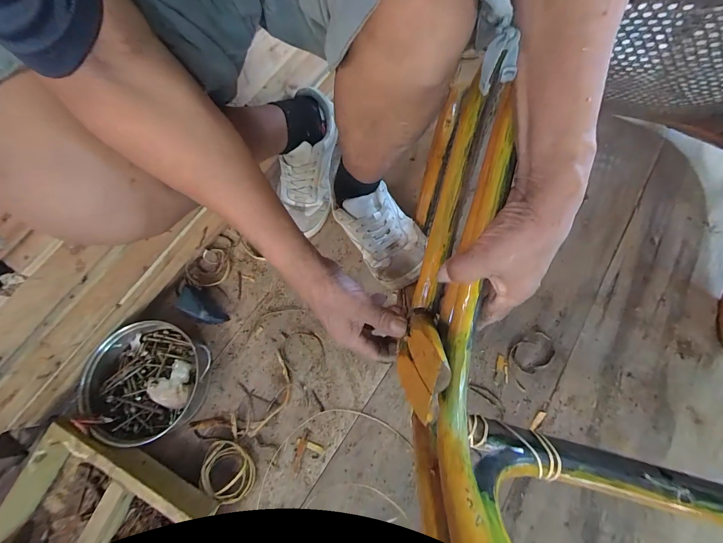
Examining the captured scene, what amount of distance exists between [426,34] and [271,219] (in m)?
0.181

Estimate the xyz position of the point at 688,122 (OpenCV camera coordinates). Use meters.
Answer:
(0.592, -0.269, 0.569)

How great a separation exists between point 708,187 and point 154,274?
100.3cm

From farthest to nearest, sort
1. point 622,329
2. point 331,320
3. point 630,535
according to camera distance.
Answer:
point 622,329, point 630,535, point 331,320

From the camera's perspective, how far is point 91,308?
431 millimetres

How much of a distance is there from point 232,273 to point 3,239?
28.0 centimetres

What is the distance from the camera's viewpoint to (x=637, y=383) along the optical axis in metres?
0.488

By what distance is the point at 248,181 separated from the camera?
274 millimetres

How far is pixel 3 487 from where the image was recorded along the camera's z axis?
47.0cm

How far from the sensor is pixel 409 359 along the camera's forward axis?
0.265 metres

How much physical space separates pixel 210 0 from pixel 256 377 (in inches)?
19.06

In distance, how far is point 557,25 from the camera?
0.190 m

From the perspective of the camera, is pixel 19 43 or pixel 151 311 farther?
pixel 151 311

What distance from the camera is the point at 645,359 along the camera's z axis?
499mm

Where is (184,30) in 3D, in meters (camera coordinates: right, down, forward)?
(-0.165, -0.225, 0.294)

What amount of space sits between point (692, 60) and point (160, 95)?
22.54 inches

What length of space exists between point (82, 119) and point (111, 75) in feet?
0.134

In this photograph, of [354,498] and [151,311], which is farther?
[151,311]

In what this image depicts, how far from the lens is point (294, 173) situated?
21.23 inches

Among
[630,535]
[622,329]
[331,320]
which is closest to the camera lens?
[331,320]

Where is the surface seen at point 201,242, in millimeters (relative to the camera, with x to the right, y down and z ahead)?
(-280, -51, 551)

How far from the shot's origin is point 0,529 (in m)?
0.419

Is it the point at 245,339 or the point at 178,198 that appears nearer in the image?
the point at 178,198
